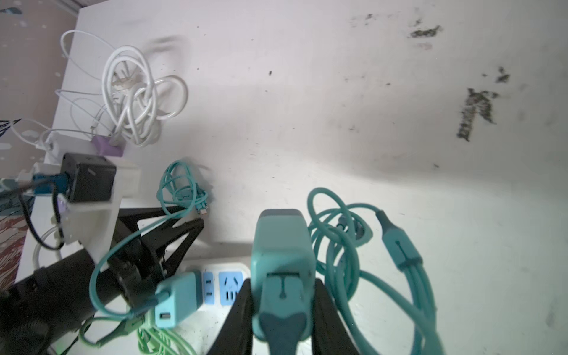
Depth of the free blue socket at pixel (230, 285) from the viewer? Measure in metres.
0.234 m.
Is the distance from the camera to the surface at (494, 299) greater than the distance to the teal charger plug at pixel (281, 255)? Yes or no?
Yes.
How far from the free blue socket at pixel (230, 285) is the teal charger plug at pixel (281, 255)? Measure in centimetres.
19.5 cm.
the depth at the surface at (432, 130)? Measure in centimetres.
19.5 cm.
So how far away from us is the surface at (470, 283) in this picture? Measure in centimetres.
17.2 cm.
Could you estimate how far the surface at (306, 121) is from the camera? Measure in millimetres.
246 mm.
